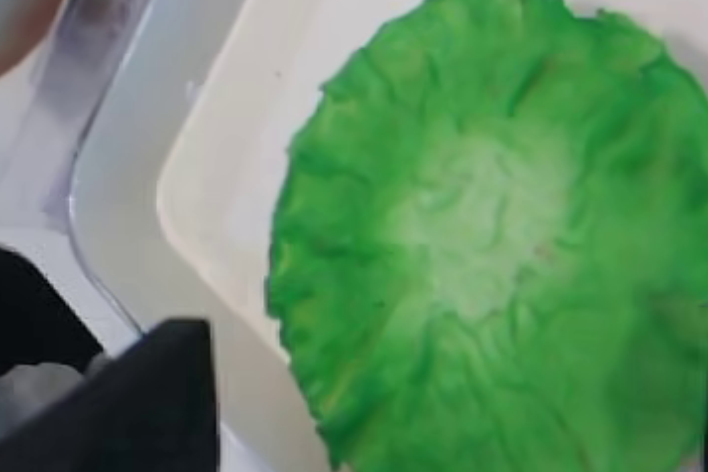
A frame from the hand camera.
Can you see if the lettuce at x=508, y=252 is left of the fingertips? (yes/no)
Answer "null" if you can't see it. No.
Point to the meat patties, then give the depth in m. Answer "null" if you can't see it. null
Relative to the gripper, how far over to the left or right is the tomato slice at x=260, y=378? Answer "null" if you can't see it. null
